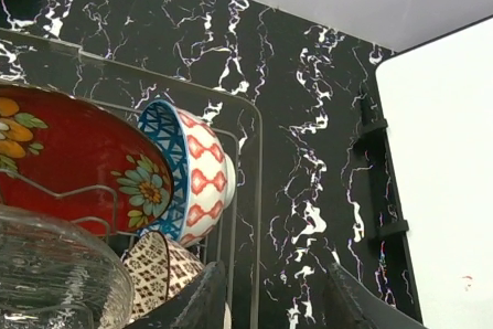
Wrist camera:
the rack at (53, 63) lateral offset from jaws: Left by 23 cm.
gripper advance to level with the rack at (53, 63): 33 cm.
